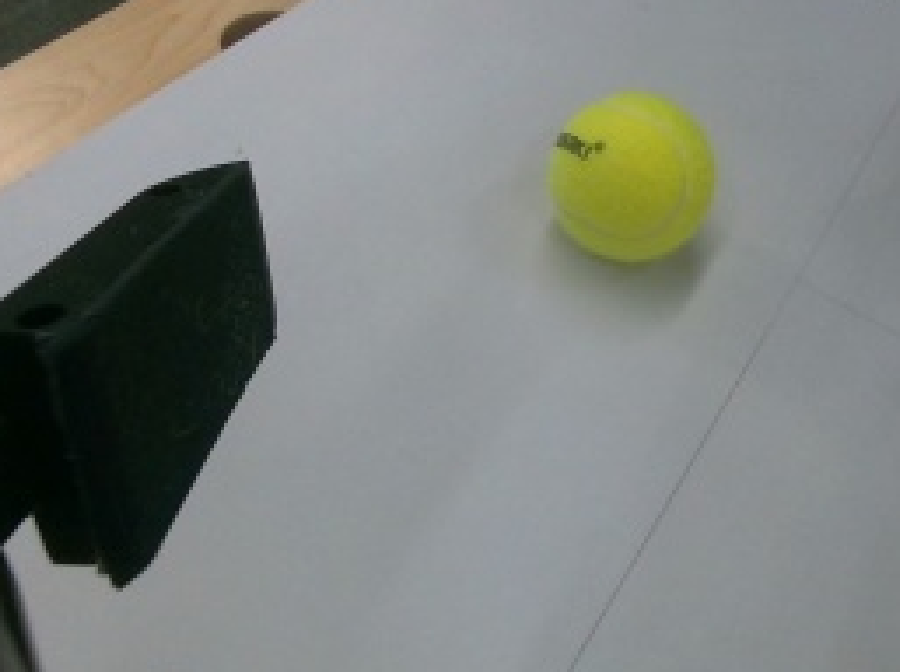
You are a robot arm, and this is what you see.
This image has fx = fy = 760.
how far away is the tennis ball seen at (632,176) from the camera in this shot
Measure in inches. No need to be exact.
around 11 in
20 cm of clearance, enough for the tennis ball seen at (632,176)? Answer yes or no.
yes
